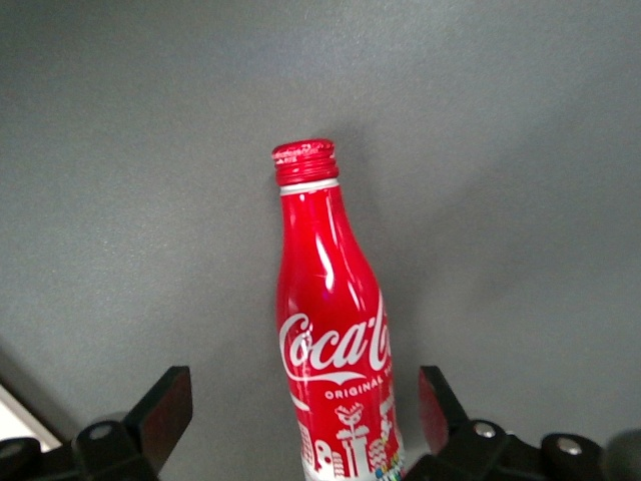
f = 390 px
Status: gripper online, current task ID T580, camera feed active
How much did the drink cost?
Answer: Can't tell from the photo
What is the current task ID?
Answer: T580
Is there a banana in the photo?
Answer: No
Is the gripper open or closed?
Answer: Open
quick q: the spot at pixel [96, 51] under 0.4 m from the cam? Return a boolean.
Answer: true
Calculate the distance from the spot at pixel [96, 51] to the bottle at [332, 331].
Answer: 0.175 m
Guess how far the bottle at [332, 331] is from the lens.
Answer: 0.153 m
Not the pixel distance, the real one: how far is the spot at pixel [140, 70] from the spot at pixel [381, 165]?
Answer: 0.128 m
